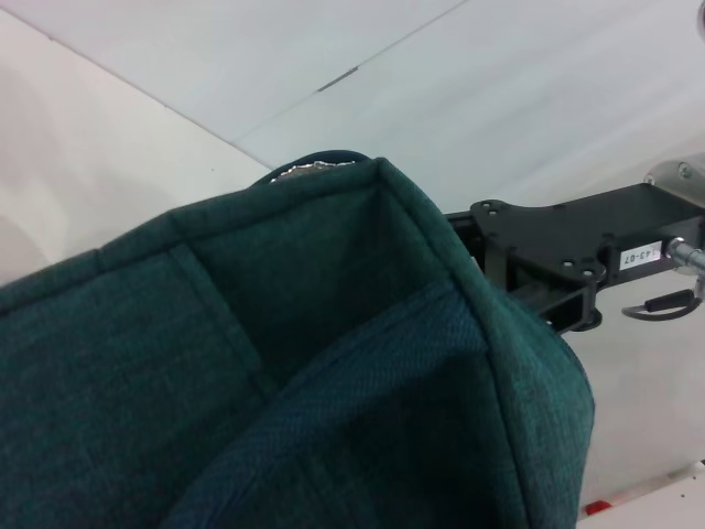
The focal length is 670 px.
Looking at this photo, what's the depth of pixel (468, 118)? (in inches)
31.5 in
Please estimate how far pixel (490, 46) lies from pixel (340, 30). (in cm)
18.6 cm
